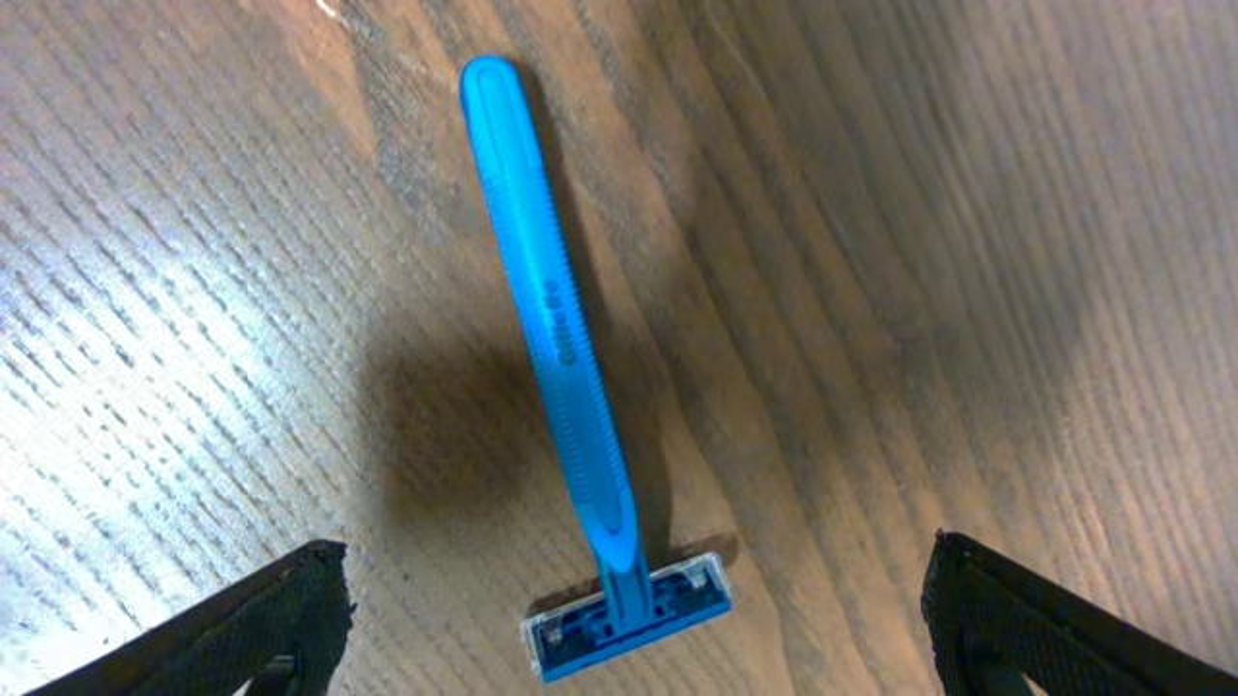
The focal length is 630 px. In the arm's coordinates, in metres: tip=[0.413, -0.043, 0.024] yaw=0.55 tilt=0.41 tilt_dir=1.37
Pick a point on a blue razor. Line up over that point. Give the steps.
Blue razor: pixel (565, 368)
Going straight down, the gripper lands at: (589, 523)
Offset right in the picture ≈ -0.003 m
Offset up in the picture ≈ 0.028 m
Picture right, in the arm's axes = (cos(yaw), sin(yaw)) = (cos(0.55), sin(0.55)) = (0.853, 0.523)
Picture up, in the arm's axes = (-sin(yaw), cos(yaw)) = (-0.523, 0.853)
Move = offset right × picture right + offset up × picture up = -0.003 × (0.853, 0.523) + 0.028 × (-0.523, 0.853) = (-0.017, 0.022) m
Target = tip + move = (0.413, -0.043) + (-0.017, 0.022) = (0.396, -0.021) m
Length of the move = √((-0.017)² + 0.022²) = 0.028 m
Lined up before moving (within 0.02 m)? 0.028 ≥ 0.02, so no
